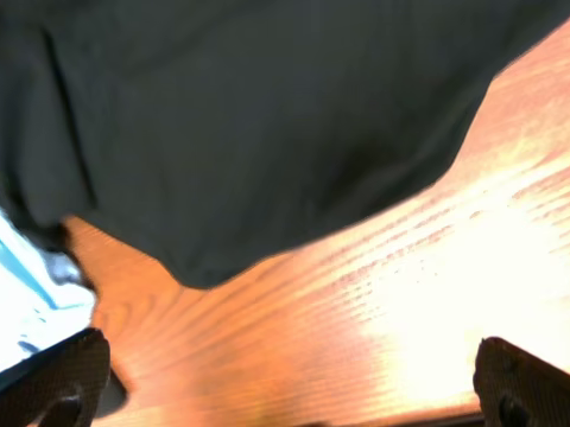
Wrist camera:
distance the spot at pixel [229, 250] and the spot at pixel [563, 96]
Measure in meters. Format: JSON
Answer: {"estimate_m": 0.254}
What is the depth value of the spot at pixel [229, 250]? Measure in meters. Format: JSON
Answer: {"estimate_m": 0.319}
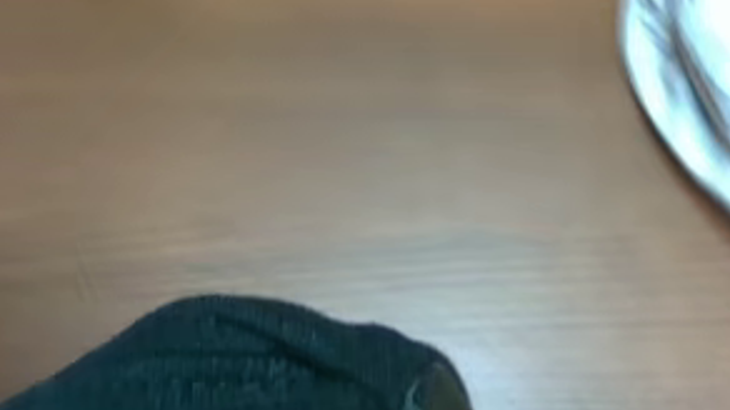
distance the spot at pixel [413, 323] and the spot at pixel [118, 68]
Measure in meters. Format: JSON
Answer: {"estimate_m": 0.293}
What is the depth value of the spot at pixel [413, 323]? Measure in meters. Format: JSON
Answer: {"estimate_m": 0.524}
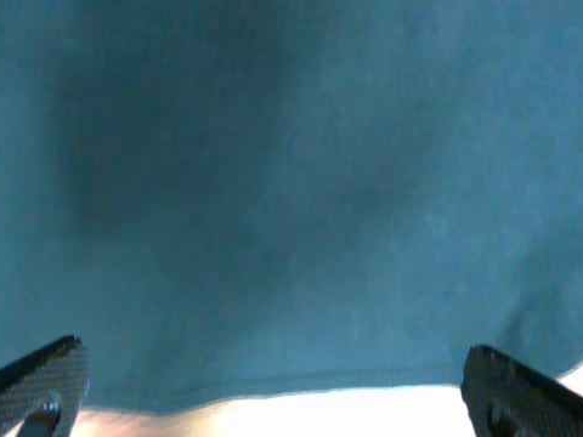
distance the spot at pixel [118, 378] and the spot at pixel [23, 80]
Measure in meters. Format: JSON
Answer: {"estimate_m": 0.166}
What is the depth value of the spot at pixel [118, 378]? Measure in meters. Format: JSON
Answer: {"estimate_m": 0.221}
